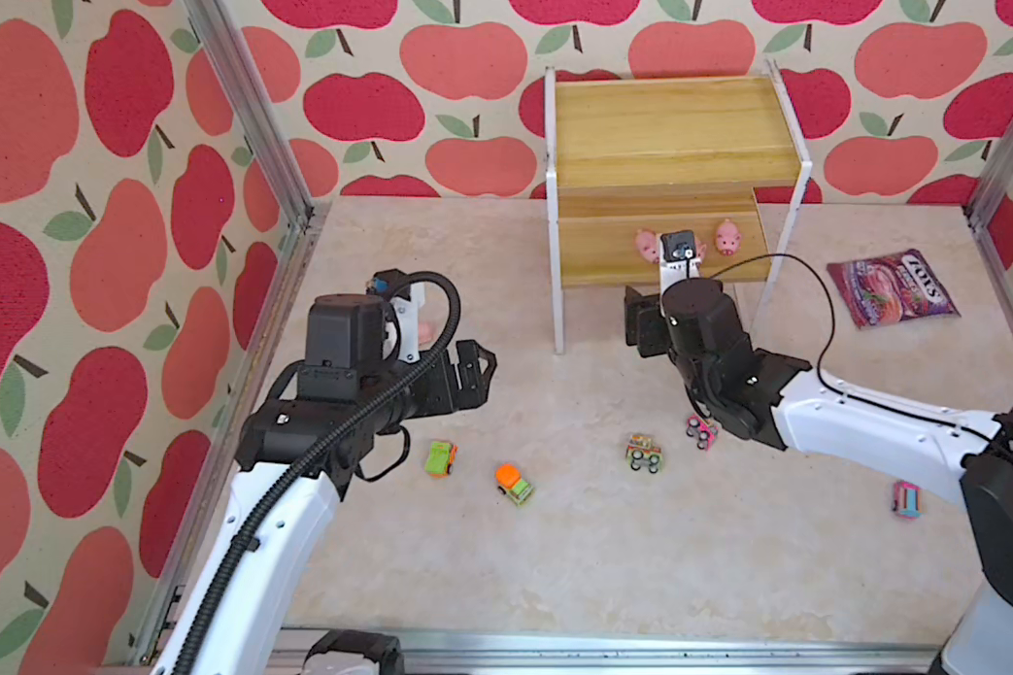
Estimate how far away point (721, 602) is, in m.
0.828
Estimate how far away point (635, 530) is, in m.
0.888
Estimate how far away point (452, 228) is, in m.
1.209
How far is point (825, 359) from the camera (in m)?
0.650
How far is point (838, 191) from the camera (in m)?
1.256
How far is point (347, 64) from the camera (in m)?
1.061
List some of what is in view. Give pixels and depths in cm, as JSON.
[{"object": "purple candy bag", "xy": [901, 285], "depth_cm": 108.9}, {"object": "green toy car", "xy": [440, 462], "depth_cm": 91.8}, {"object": "green pink toy bus", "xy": [641, 454], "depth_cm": 91.8}, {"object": "orange green toy truck", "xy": [509, 479], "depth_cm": 89.2}]
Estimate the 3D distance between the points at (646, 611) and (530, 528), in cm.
17.1
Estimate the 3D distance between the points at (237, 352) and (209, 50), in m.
0.441
